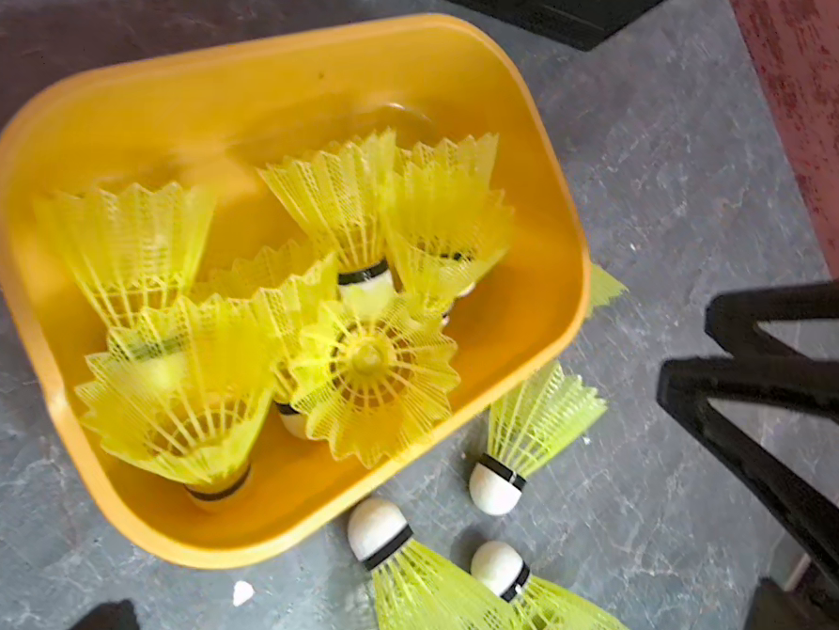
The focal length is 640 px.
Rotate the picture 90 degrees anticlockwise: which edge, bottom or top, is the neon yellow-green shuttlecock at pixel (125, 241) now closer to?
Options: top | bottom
bottom
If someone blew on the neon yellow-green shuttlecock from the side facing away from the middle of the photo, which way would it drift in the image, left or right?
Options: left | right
right
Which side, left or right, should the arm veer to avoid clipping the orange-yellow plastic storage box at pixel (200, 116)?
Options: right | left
right
